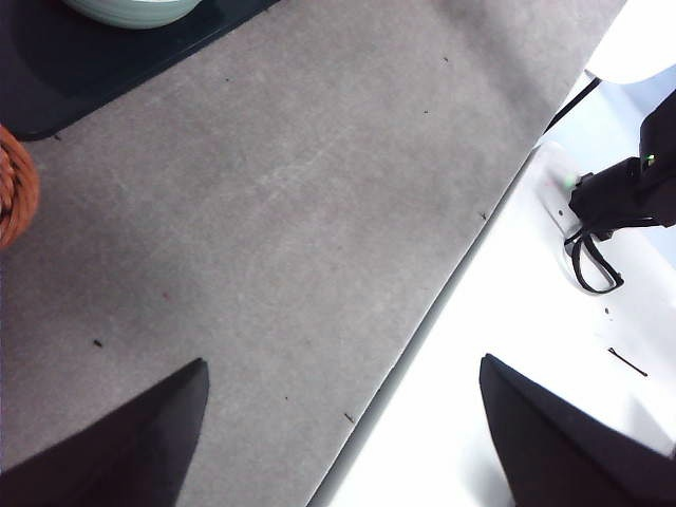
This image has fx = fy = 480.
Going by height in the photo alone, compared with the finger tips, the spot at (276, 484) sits lower.
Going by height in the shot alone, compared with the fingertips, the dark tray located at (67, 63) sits higher.
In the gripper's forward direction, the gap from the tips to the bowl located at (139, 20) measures 8.9 inches.
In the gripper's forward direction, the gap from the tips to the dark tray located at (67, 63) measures 8.1 inches.
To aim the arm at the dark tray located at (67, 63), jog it 6.6 inches to the left and 3.0 inches up.
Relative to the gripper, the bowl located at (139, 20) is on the left.
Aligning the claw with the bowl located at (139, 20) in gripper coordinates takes 5.1 inches to the left and 4.0 inches up.
